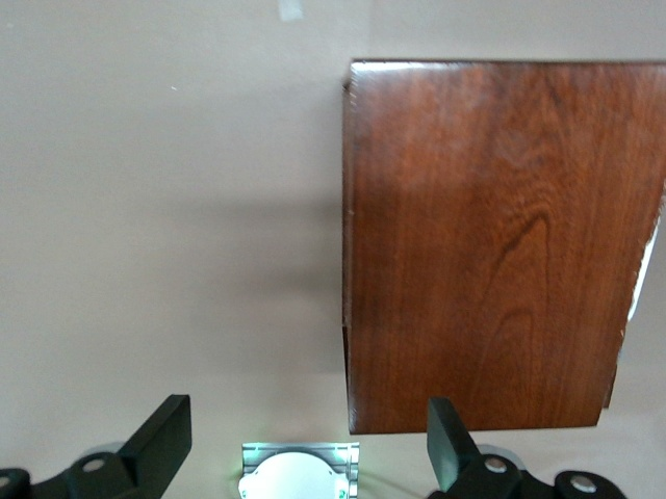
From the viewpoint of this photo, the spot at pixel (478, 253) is thirty-four centimetres away.
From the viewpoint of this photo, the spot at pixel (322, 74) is forty-eight centimetres away.
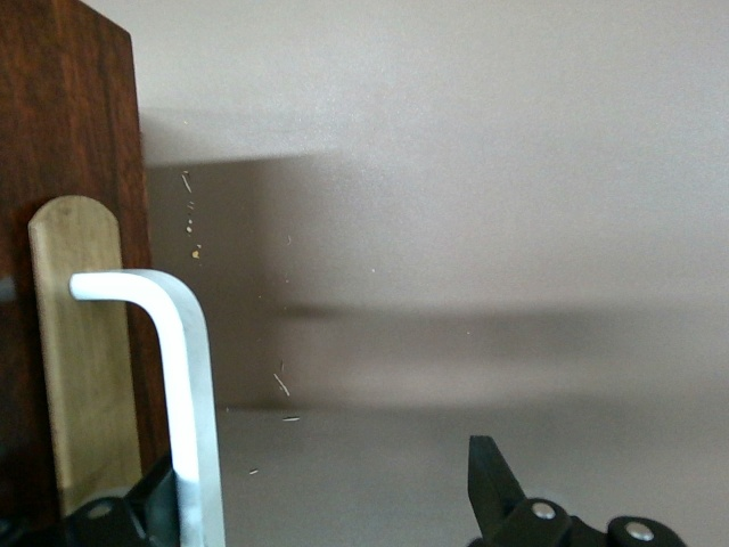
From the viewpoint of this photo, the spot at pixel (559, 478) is twenty-seven centimetres away.
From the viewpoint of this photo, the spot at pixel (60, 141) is fourteen centimetres away.
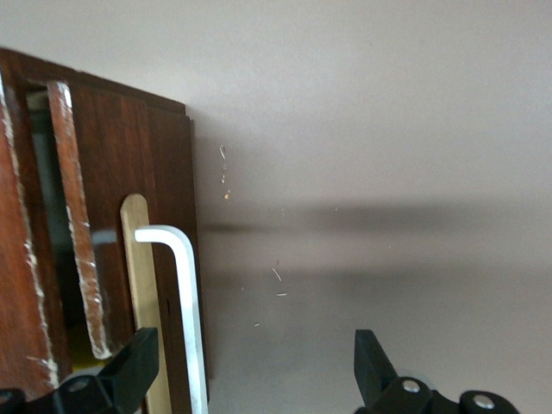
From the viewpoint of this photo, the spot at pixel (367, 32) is thirty-one centimetres away.
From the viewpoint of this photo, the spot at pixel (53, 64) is sixteen centimetres away.
